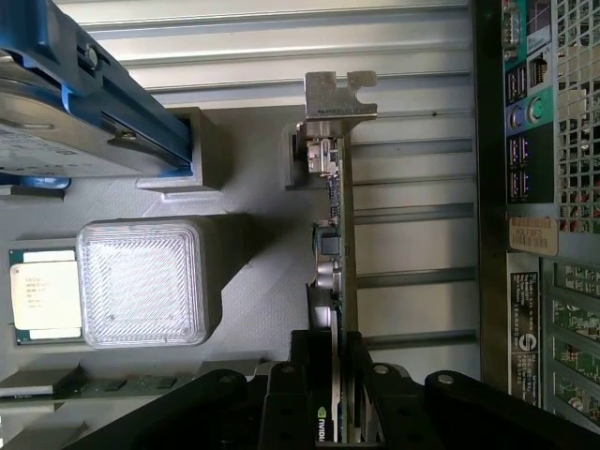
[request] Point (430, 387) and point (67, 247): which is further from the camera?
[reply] point (67, 247)
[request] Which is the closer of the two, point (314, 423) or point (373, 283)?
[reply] point (314, 423)
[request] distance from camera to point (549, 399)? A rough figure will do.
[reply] 8 inches
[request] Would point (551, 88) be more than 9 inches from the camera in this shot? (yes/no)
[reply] no
